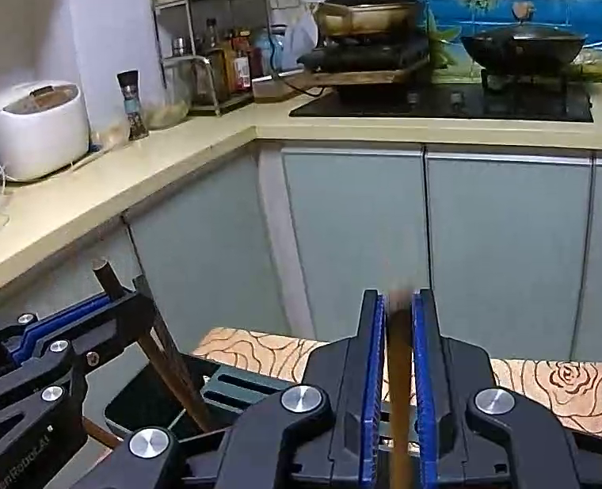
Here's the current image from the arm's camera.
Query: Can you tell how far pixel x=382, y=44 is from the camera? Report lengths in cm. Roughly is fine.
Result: 114 cm
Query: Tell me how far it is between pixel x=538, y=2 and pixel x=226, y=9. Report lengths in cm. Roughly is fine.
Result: 98 cm
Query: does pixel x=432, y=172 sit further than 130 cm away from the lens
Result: No
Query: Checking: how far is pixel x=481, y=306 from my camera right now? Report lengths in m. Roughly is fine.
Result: 1.13 m
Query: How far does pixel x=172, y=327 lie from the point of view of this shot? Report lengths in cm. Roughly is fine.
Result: 103 cm
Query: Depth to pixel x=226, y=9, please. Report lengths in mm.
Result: 1445 mm
